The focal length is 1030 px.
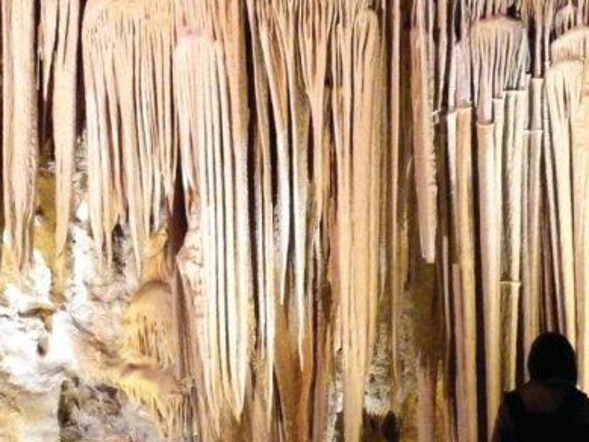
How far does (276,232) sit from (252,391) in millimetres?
1070

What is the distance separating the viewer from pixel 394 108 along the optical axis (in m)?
5.52

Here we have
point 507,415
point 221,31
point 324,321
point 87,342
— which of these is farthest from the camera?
point 87,342

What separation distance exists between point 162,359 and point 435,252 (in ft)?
6.72

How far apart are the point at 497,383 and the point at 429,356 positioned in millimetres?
1532

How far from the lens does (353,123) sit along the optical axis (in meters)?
5.41

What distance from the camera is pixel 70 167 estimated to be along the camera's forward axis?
5821mm

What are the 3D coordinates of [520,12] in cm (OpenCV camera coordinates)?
(126, -116, 577)

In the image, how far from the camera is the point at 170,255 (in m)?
6.53

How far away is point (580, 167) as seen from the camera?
5.73 m

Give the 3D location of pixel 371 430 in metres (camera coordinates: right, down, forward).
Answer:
(0.60, 1.64, 8.03)

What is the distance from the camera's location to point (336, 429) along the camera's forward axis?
7569mm

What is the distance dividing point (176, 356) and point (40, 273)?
64.0 inches

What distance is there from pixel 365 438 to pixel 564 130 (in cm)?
326

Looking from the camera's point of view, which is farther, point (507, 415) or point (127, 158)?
point (127, 158)

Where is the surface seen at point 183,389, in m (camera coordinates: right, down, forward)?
(-0.74, 1.14, 6.92)

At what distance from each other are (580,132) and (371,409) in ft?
10.5

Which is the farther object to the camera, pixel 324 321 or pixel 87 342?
pixel 87 342

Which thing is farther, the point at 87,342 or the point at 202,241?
the point at 87,342

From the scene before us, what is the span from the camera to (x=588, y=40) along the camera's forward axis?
5683 millimetres

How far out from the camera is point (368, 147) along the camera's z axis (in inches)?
214

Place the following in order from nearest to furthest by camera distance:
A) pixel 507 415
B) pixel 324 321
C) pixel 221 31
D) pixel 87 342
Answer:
pixel 507 415, pixel 221 31, pixel 324 321, pixel 87 342

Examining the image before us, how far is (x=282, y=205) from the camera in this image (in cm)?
561
